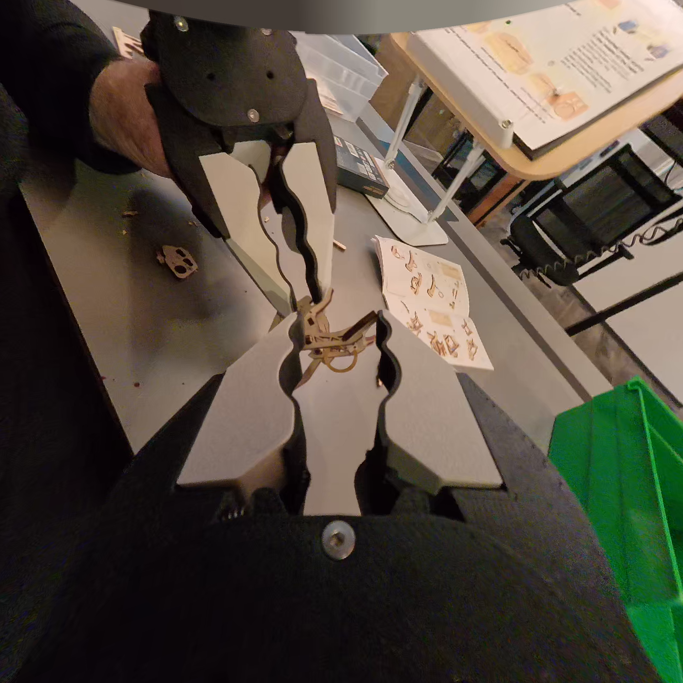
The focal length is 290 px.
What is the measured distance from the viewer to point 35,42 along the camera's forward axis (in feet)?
0.578

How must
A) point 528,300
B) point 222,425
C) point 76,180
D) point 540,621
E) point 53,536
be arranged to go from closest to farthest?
point 540,621 < point 222,425 < point 53,536 < point 76,180 < point 528,300

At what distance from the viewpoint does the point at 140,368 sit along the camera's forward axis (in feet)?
0.563

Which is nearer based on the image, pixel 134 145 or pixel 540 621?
pixel 540 621

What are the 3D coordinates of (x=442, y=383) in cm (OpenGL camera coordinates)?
(3.2, -1.3, -8.9)

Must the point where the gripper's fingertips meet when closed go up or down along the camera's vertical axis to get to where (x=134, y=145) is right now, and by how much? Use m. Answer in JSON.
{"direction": "up", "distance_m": 0.110}

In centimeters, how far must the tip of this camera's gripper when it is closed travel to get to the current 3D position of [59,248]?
18.9

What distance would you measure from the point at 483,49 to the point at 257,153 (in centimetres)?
41.0

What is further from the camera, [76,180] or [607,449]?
[607,449]

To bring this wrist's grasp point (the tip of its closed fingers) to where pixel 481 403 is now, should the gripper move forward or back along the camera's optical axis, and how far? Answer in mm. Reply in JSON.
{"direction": "back", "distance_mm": 70}

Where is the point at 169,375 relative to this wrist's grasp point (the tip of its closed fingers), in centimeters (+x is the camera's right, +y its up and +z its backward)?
(-10.7, -3.6, -2.5)

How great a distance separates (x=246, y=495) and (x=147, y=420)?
0.427ft

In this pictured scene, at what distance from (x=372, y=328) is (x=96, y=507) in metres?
0.239

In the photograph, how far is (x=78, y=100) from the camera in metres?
0.187

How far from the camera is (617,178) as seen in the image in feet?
5.594

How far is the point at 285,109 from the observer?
0.156m

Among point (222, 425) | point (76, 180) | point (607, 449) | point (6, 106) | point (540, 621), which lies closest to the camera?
point (540, 621)

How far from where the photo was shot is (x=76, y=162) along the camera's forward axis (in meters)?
0.223

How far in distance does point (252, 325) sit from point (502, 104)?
1.346 feet

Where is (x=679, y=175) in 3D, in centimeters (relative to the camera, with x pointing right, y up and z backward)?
(256.1, 126.0, -217.0)

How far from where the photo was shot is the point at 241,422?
0.075 m

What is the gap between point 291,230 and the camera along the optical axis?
20.5 centimetres

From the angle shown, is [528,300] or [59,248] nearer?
[59,248]

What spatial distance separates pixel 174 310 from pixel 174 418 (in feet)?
0.491

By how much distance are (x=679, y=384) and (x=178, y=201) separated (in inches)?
206.40

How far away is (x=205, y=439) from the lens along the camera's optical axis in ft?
0.233

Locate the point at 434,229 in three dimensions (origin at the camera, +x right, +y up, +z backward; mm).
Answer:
(173, 208, -533)
